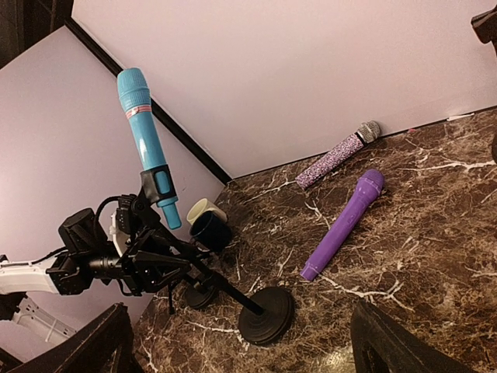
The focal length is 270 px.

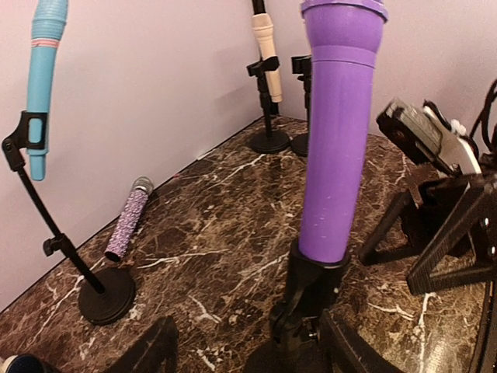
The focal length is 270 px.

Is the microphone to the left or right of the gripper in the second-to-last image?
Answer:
right
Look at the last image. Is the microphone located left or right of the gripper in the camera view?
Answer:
left
